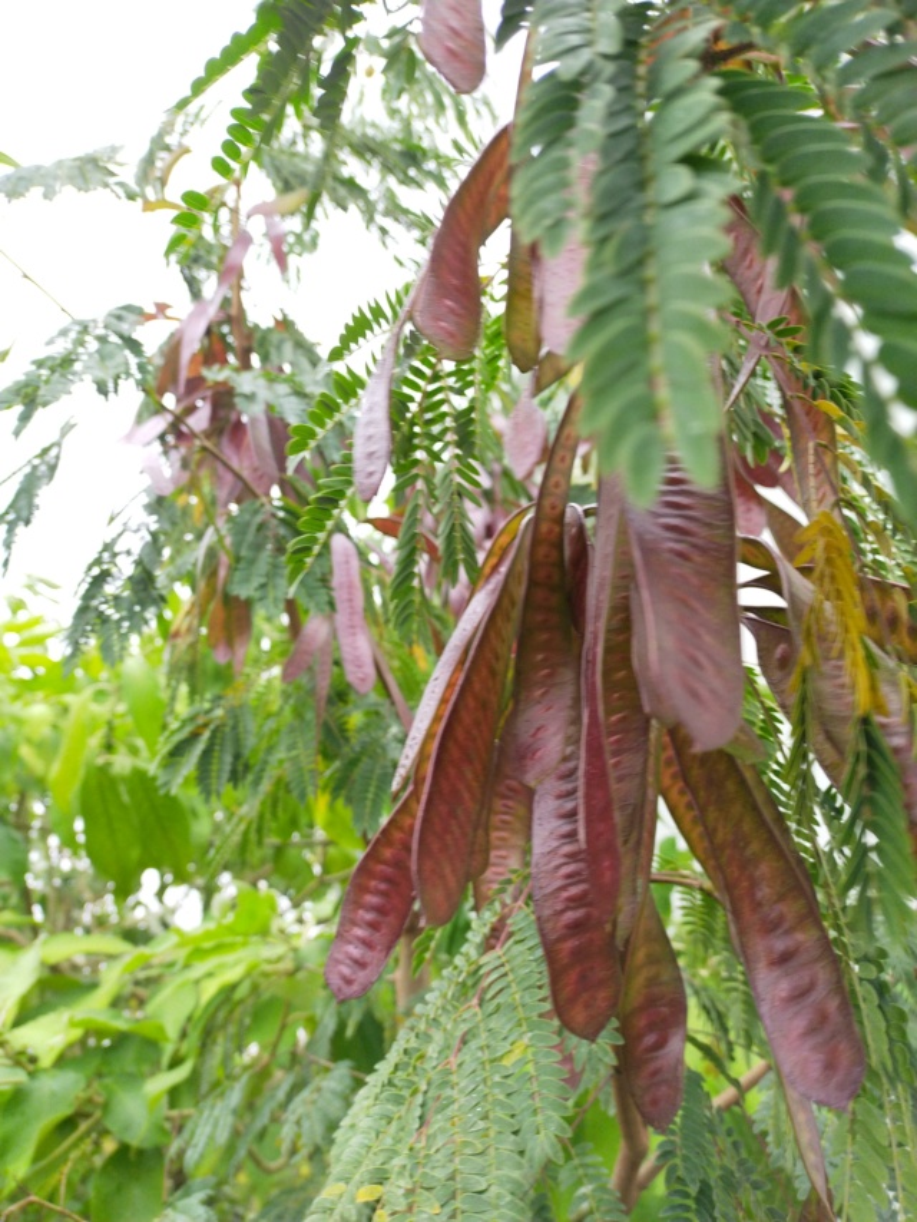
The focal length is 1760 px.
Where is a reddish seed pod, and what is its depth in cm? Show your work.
Pixel: (466, 757)
Endpoints: (429, 920), (523, 527)
Size in the image = √((523 − 429)² + (920 − 527)²) = 404 px
Actual size ≈ 11.0 cm
Distance = focal length × actual size ÷ size in the image = 1760 × 11.0 ÷ 404 = 47.9 cm
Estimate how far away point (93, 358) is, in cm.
75.1
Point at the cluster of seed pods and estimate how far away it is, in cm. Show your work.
Pixel: (591, 785)
Endpoints: (573, 396), (671, 1118)
Size in the image = √((671 − 573)² + (1118 − 396)²) = 729 px
Actual size ≈ 19.6 cm
Distance = focal length × actual size ÷ size in the image = 1760 × 19.6 ÷ 729 = 47.3 cm
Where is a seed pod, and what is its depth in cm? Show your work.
Pixel: (622, 728)
Endpoints: (613, 492), (626, 939)
Size in the image = √((626 − 613)² + (939 − 492)²) = 447 px
Actual size ≈ 11.8 cm
Distance = focal length × actual size ÷ size in the image = 1760 × 11.8 ÷ 447 = 46.5 cm
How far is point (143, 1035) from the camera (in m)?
0.98
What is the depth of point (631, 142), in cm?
35.4
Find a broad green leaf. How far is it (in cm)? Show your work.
Pixel: (73, 751)
Endpoints: (62, 812), (89, 688)
Size in the image = √((89 − 62)² + (812 − 688)²) = 127 px
Actual size ≈ 8.2 cm
Distance = focal length × actual size ÷ size in the image = 1760 × 8.2 ÷ 127 = 113.6 cm
